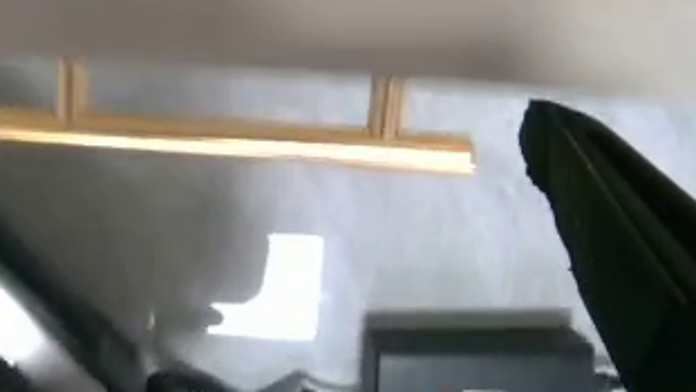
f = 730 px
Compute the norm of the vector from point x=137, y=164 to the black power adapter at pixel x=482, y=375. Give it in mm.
393
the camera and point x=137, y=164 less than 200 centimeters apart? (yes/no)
yes
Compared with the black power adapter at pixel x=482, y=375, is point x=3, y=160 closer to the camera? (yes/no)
yes
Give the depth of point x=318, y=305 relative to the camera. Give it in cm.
74.4
